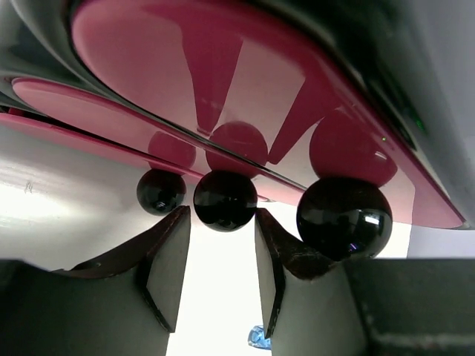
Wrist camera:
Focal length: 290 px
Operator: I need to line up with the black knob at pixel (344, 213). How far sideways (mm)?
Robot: Right 44 mm
